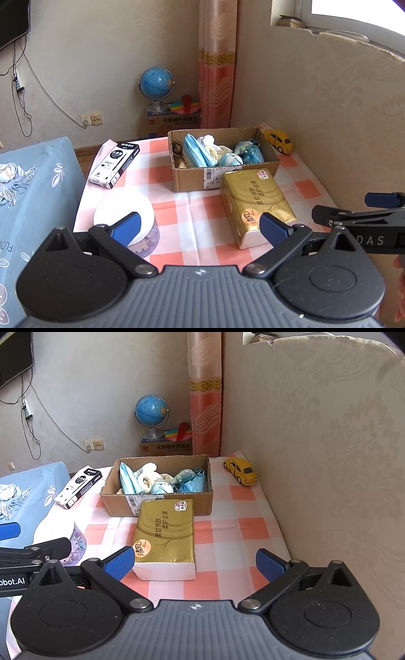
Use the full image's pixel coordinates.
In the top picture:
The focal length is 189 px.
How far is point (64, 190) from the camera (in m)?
0.69
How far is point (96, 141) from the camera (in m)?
1.33
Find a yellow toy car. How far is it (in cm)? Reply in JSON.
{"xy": [278, 140], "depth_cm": 50.7}
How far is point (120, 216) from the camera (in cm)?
26.4
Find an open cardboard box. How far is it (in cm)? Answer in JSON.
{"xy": [193, 178], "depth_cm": 36.5}
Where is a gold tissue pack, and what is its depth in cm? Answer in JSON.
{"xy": [255, 204], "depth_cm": 29.3}
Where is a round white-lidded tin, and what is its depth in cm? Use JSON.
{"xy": [122, 203], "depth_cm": 28.2}
